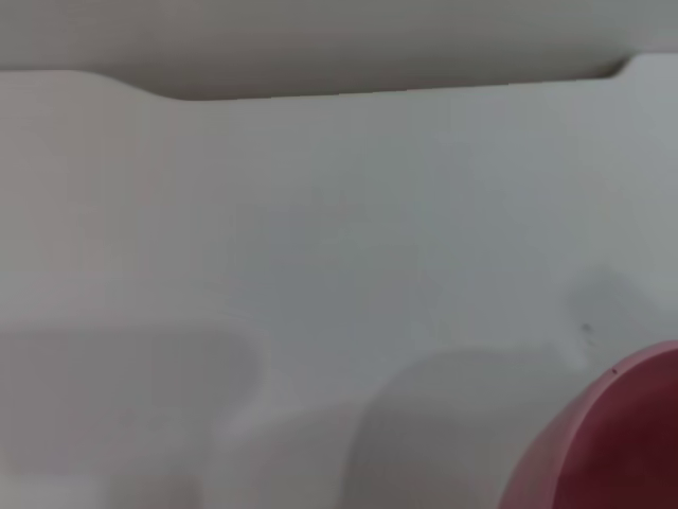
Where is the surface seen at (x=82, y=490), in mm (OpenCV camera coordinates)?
(-85, 79, 221)

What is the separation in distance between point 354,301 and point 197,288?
2.77 inches

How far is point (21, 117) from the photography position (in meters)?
0.29

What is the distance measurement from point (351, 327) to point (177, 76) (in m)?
0.16

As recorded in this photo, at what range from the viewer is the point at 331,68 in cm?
37.4

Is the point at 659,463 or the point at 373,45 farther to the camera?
the point at 373,45

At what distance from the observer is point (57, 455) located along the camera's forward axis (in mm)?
225

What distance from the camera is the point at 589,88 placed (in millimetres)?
441

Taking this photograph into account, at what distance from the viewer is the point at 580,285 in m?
0.34

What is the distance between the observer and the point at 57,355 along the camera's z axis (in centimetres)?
24.3

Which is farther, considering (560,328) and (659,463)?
(560,328)

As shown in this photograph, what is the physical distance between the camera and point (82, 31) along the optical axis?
0.29 m

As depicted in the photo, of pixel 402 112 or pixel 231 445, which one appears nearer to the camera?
pixel 231 445

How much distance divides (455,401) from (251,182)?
0.455 feet

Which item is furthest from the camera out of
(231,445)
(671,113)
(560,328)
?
(671,113)

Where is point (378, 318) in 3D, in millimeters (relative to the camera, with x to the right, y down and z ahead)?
(21, 28, 293)

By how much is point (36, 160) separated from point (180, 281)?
0.08m

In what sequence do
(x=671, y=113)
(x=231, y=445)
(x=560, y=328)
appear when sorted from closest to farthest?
(x=231, y=445)
(x=560, y=328)
(x=671, y=113)

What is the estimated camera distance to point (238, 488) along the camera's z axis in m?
0.24

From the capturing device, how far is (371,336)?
0.29 m

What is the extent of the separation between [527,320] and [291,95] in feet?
0.61

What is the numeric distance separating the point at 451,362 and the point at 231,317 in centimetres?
10.1

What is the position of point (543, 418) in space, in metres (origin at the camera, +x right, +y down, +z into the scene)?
(0.095, 0.072, 0.293)
